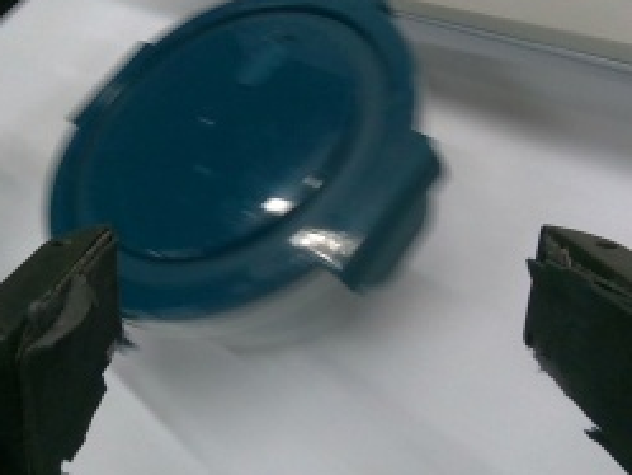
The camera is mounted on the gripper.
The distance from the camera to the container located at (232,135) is 7.4 inches.
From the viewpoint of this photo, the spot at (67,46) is 15.7 inches away.
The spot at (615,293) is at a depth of 3.1 inches.
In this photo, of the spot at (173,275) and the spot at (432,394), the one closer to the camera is the spot at (173,275).
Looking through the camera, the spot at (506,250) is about 8.4 inches away.
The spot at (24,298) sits 2.8 inches from the camera.
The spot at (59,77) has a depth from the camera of 15.0 inches.
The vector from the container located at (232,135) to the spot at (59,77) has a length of 10.2 inches.
